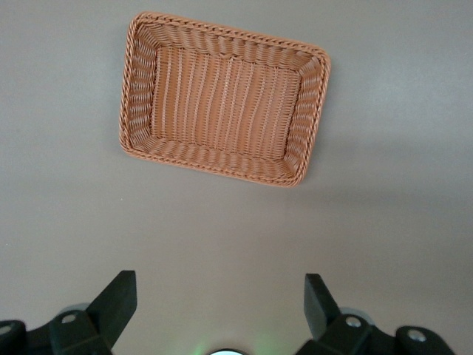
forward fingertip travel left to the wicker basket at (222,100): 40cm
